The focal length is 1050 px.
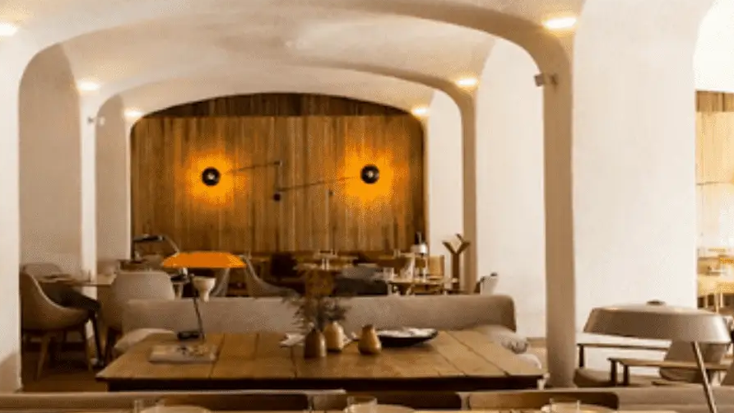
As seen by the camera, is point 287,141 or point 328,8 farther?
point 287,141

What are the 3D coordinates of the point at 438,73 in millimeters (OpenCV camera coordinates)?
(762, -1441, 11633)

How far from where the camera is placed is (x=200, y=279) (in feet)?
22.0

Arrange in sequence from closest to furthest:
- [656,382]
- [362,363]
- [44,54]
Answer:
[362,363] → [656,382] → [44,54]

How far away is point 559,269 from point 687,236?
0.94m

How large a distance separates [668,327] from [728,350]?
4916 millimetres

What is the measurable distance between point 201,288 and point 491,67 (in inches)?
195

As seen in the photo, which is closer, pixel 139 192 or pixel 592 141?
pixel 592 141

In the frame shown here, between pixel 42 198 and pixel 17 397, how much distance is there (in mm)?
7845

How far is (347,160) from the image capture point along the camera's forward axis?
1563cm

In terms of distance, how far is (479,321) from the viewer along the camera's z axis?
7678 millimetres

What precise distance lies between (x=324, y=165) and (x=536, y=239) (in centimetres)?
475

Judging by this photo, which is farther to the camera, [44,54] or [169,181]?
[169,181]

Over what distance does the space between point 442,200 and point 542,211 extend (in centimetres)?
343

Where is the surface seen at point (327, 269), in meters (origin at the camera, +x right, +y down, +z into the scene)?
(-0.49, 0.78, 12.89)

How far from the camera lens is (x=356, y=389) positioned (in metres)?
4.75

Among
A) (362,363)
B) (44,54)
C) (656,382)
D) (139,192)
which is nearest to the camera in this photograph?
(362,363)

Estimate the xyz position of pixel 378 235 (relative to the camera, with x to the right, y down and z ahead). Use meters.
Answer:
(0.16, 0.44, 15.66)

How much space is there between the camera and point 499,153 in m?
11.7

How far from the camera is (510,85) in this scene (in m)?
11.5

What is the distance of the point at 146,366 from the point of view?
4.79m

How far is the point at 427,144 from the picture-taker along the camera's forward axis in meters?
15.2

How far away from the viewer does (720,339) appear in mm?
2677
